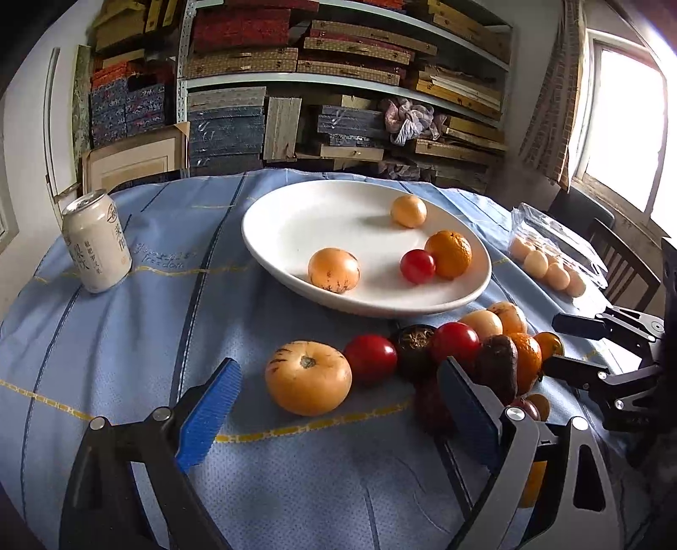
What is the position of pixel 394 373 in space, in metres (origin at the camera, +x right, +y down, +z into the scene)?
(0.037, 0.058, 0.168)

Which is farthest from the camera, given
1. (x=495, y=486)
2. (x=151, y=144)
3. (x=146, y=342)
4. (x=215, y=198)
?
(x=151, y=144)

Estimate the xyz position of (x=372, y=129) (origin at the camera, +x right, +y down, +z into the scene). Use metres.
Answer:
(0.172, -0.849, 1.201)

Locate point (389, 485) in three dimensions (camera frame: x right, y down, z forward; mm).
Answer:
(27, 107, 110)

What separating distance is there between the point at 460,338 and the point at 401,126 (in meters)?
1.324

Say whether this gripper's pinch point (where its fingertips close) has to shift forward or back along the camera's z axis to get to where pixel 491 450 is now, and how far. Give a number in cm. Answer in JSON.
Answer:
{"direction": "back", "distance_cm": 7.1}

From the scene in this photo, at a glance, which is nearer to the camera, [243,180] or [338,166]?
[243,180]

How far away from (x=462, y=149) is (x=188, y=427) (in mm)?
1639

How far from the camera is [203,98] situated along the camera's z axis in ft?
2.879

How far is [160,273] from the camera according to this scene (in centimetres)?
21.2

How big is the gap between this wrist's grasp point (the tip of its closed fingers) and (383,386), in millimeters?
51

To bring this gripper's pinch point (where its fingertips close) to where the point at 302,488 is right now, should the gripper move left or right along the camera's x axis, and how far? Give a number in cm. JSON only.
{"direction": "left", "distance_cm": 1.9}

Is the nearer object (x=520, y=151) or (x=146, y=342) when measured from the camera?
(x=146, y=342)

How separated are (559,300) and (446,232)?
0.702ft

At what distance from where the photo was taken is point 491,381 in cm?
11.0

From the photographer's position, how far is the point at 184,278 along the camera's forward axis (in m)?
0.213

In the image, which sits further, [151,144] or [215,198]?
[151,144]

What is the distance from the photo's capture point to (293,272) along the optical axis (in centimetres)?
22.3

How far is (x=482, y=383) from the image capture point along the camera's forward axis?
0.112 m

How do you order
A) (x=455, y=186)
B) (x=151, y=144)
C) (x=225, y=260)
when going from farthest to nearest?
1. (x=455, y=186)
2. (x=151, y=144)
3. (x=225, y=260)

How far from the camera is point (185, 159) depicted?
0.978 m

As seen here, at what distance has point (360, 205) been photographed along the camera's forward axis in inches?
13.70

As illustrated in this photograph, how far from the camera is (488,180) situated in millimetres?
1477

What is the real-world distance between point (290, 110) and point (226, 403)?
1.367m

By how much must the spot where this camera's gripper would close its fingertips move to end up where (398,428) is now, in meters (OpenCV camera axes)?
(0.035, 0.050, 0.007)

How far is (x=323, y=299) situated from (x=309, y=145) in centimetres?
136.6

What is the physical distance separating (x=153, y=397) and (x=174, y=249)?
0.176 m
